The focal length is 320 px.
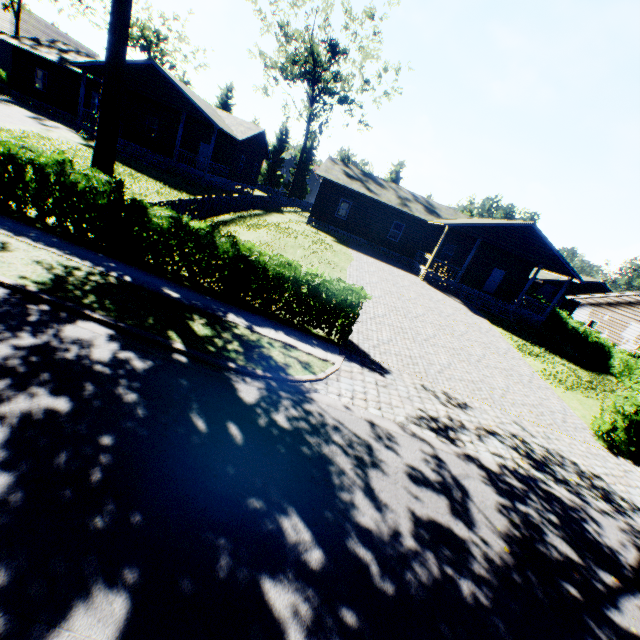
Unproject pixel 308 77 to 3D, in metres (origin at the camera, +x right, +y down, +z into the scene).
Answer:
(-1.33, -28.02, 36.97)

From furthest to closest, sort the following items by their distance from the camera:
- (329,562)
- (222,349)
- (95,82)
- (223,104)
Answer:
(223,104)
(95,82)
(222,349)
(329,562)

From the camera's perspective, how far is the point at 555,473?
8.01m

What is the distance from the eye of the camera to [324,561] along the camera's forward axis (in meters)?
3.92

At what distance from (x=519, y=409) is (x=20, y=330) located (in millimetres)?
13693

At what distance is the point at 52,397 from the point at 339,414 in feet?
16.0

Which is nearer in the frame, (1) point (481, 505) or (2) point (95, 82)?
(1) point (481, 505)

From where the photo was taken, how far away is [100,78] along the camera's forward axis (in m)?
24.4

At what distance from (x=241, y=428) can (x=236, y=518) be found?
1.58 metres

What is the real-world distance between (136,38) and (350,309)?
7564 cm

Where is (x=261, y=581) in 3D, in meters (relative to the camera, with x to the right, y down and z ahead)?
(-0.63, 2.83, 3.47)

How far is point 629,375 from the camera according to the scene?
67.1 ft

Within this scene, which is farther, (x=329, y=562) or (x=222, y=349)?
(x=222, y=349)

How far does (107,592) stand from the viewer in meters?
2.93

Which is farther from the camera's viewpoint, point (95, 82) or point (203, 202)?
point (95, 82)

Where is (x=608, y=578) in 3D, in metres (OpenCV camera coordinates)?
(4.95, 4.43, 5.49)

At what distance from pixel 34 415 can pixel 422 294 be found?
19.7 metres

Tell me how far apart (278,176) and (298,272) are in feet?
180

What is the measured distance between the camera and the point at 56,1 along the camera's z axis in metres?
35.9

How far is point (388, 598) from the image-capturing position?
381 centimetres

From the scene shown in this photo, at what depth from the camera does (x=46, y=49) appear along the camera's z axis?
2770cm

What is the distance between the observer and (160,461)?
430cm

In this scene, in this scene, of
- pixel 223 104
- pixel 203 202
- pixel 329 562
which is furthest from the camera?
pixel 223 104
